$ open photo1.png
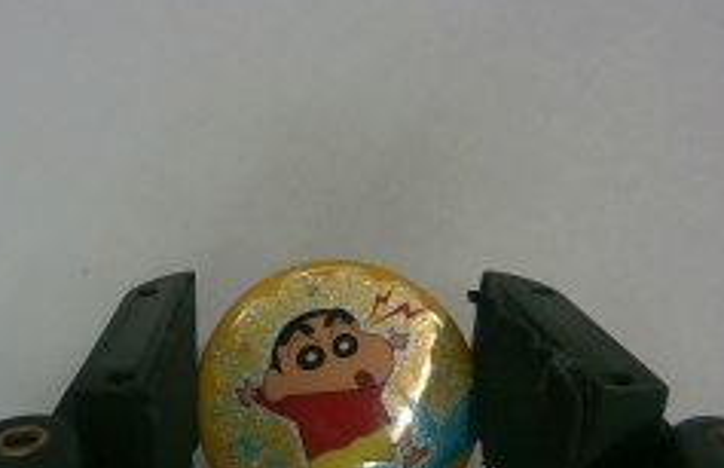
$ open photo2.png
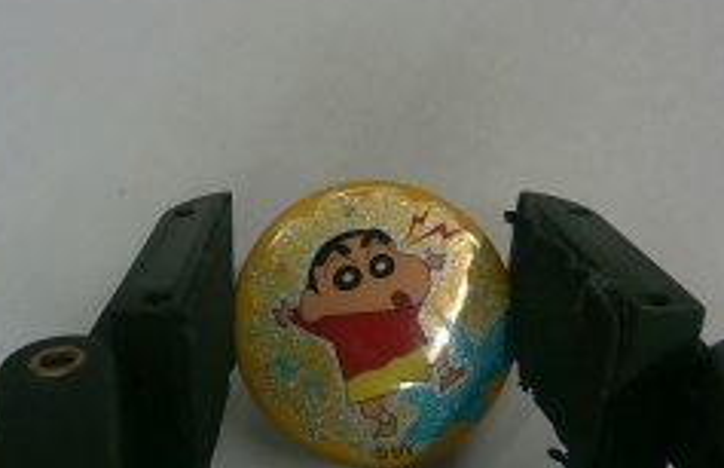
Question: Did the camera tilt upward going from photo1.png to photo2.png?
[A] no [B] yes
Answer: A

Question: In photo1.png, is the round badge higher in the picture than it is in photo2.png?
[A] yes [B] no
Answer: B

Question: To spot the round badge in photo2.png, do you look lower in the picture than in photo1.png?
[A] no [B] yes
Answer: A

